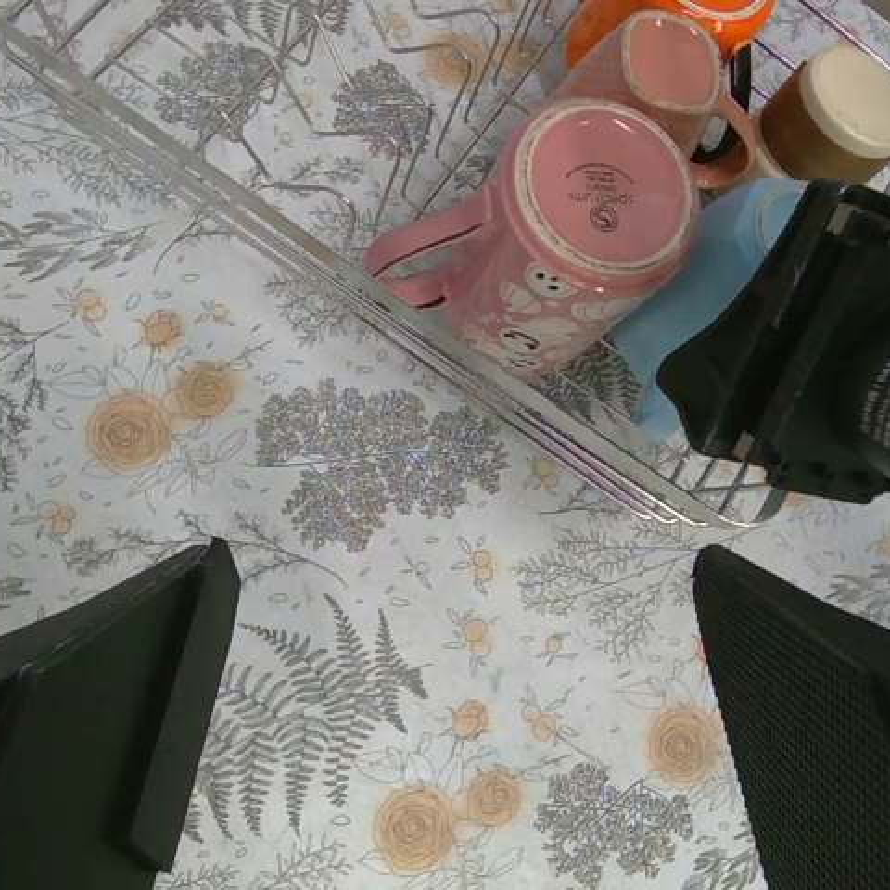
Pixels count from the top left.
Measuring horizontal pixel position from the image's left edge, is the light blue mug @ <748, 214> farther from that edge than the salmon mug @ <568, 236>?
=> Yes
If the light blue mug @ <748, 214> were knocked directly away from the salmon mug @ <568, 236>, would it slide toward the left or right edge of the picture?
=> Right
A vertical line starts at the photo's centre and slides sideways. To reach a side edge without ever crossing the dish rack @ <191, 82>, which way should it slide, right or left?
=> Right
